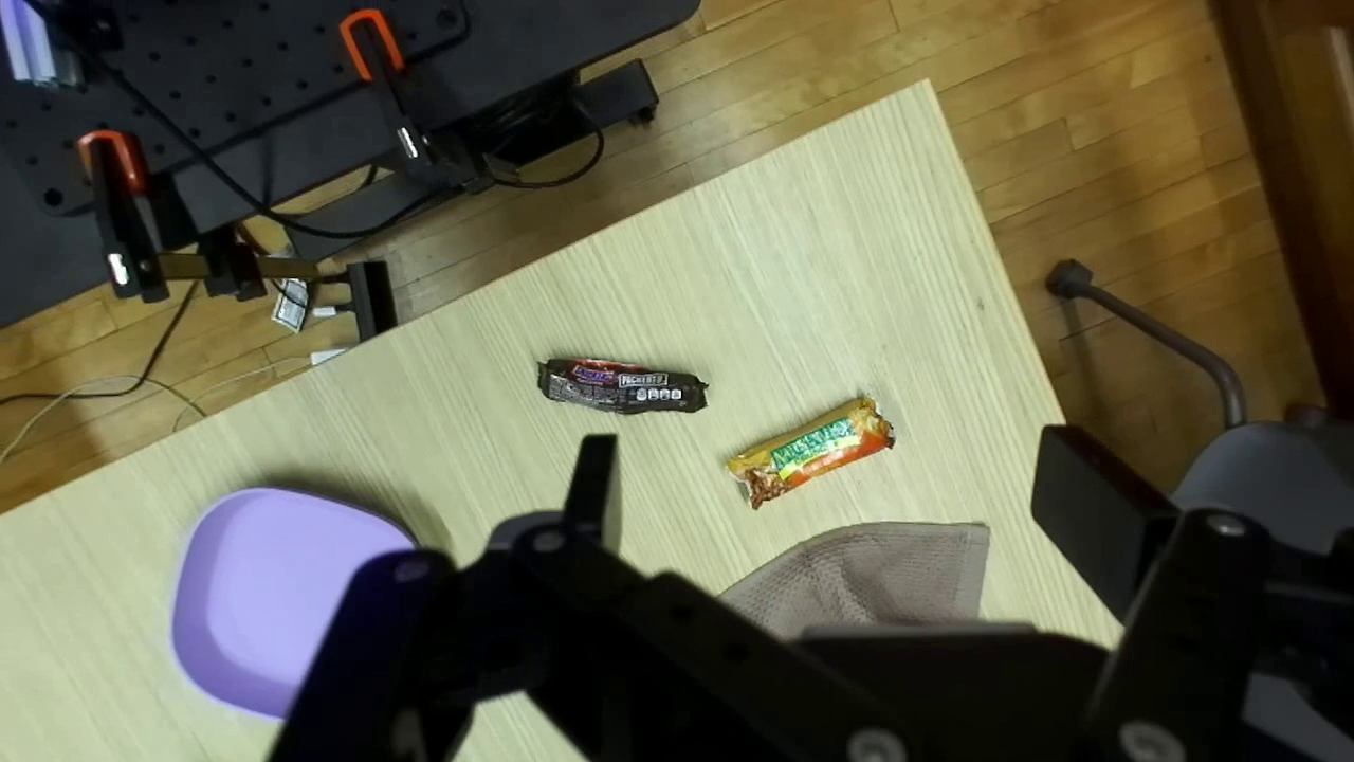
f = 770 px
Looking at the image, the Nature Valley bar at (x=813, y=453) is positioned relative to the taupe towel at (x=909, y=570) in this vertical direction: up.
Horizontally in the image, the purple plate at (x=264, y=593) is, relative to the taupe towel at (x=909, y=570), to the left.
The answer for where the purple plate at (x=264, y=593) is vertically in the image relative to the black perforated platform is down.
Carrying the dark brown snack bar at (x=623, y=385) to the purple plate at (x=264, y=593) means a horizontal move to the left in the frame.
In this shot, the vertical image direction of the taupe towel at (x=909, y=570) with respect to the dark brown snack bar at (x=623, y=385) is down.
